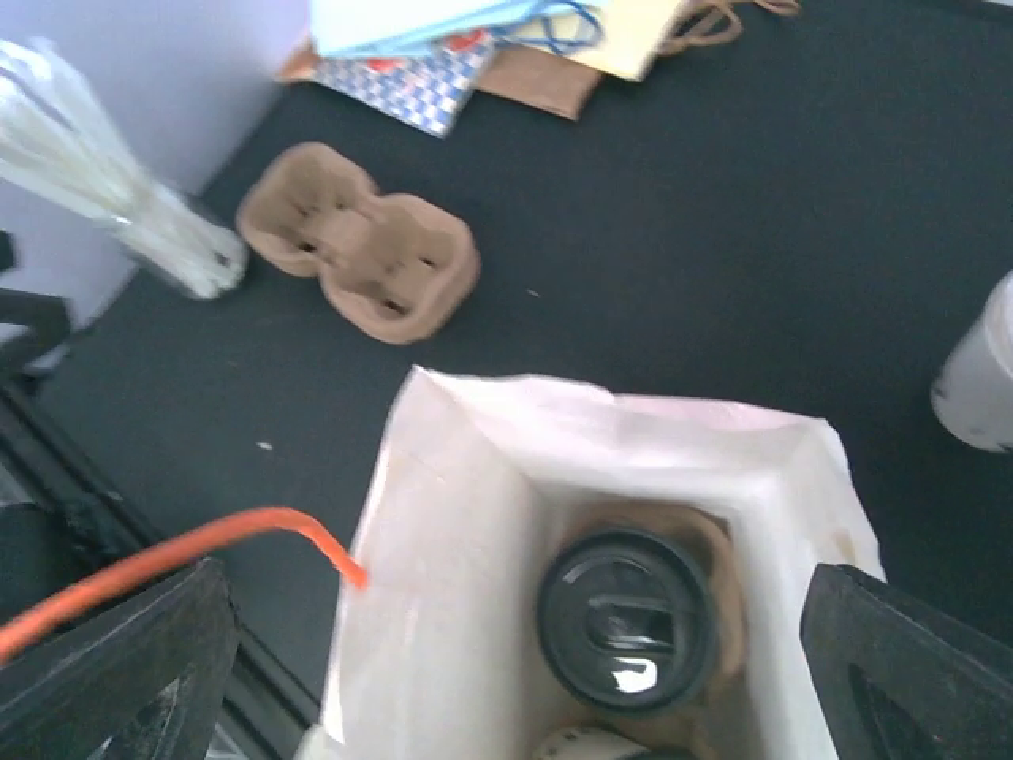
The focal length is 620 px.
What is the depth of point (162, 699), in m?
0.081
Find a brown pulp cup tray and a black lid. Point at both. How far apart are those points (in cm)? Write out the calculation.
Brown pulp cup tray: at (391, 260), depth ≈ 50.4 cm
Black lid: at (627, 626), depth ≈ 29.0 cm
Offset in the image plane ≈ 26.0 cm
Depth offset = 50.4 - 29.0 = 21.4 cm
Distance = √(offset in the image plane² + depth offset²) = √(26.0² + 21.4²) = 33.7 cm
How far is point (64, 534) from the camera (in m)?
0.408
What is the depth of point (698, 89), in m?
0.519
